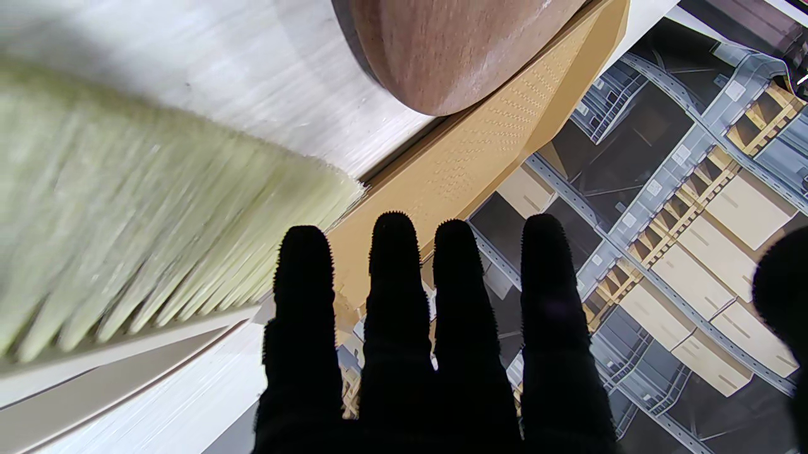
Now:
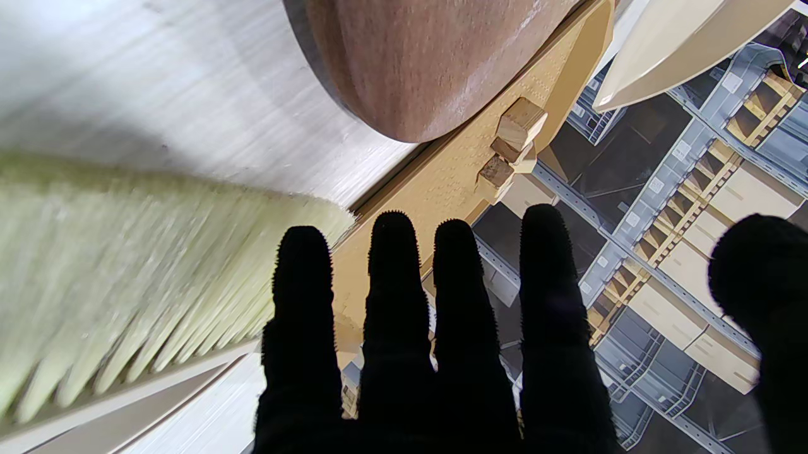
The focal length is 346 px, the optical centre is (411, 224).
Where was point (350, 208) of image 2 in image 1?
[359, 179]
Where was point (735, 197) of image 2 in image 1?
[730, 204]
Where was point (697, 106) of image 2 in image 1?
[699, 111]
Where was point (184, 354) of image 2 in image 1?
[186, 312]
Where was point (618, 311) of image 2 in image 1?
[609, 310]
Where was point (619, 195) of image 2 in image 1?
[617, 195]
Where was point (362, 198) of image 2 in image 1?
[372, 170]
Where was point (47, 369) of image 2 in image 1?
[53, 307]
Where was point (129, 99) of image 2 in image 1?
[158, 25]
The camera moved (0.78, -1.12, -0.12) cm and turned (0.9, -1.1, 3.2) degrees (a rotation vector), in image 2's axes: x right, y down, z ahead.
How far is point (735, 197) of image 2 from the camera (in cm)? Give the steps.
In image 1: (730, 204)
Lens distortion: small
Without the rotation = (730, 204) rotated by (-0.9, 1.1, -3.2) degrees = (741, 191)
Shift in x = 741 - 735 = 6 px, too small to triangulate
Estimated depth ≈ 58.5 cm
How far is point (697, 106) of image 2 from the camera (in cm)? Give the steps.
In image 1: (699, 111)
Lens distortion: small
Without the rotation = (699, 111) rotated by (-0.9, 1.1, -3.2) degrees = (702, 99)
Shift in y = 99 - 106 = -7 px, too small to triangulate
Estimated depth ≈ 62.0 cm
